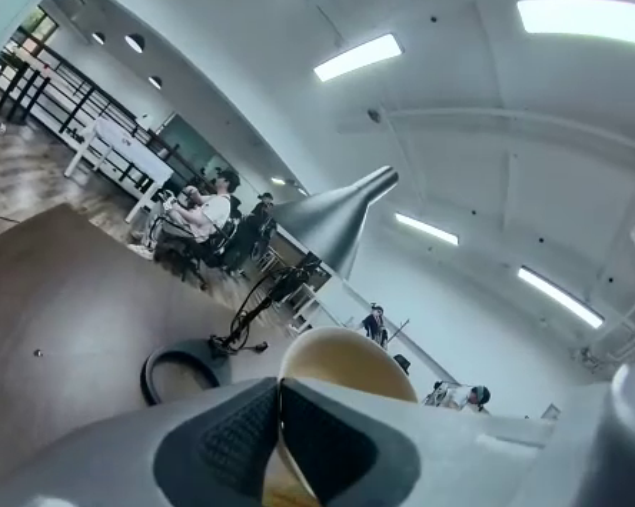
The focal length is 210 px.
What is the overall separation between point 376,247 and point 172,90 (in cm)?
519.8

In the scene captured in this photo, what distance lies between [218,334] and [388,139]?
138.00 inches

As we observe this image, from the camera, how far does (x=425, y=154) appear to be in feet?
9.19

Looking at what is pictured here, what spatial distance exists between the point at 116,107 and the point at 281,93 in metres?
2.50

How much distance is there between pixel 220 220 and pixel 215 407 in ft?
7.15

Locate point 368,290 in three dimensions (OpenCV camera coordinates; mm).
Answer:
(1061, 758, 4452)

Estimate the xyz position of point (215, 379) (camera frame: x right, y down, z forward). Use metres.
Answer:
(-0.165, 0.211, 0.297)

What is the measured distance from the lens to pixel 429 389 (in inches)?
115.90

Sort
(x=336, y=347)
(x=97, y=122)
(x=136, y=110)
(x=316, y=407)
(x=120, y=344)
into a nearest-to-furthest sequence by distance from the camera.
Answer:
(x=316, y=407) → (x=336, y=347) → (x=120, y=344) → (x=97, y=122) → (x=136, y=110)

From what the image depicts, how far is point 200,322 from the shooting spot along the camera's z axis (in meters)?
0.43

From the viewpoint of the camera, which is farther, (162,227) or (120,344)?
(162,227)

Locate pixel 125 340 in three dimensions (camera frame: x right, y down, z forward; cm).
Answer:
(-26.9, 12.3, 21.6)

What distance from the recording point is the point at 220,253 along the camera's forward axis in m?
2.21

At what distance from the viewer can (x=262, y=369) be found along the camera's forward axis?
0.48 meters

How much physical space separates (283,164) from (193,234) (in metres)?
2.23

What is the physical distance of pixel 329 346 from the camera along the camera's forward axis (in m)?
0.15

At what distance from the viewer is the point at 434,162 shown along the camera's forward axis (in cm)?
278.7

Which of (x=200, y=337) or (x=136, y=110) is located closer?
(x=200, y=337)

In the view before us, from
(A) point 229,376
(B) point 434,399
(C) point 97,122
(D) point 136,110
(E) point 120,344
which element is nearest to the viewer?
(E) point 120,344

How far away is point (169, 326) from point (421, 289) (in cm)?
427.6

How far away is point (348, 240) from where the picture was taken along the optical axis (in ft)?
0.98

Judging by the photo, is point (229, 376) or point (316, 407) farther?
point (229, 376)

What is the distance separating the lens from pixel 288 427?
0.09 meters
